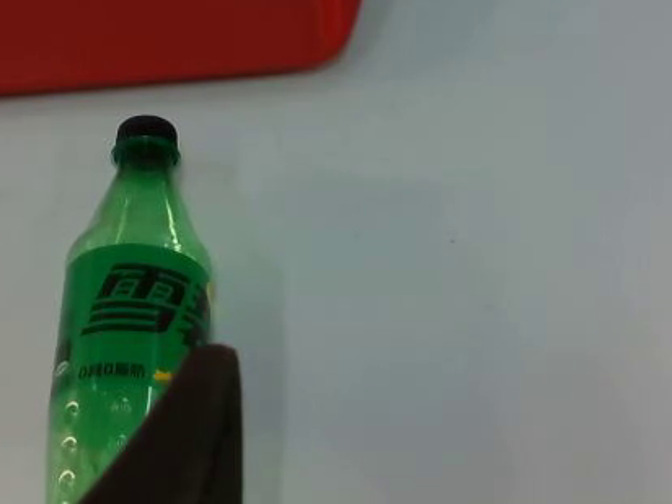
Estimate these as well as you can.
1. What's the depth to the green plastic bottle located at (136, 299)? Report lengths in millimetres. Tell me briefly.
Looking through the camera, the green plastic bottle located at (136, 299) is about 377 mm away.
